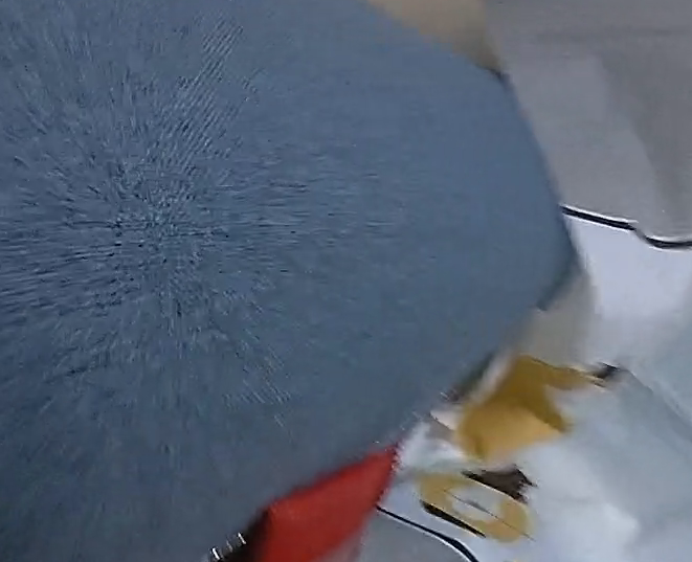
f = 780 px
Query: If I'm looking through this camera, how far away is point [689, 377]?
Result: Looks like 41.0 centimetres.
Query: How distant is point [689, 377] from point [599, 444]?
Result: Around 6.6 centimetres, point to point.
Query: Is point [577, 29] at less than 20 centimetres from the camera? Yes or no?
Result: no
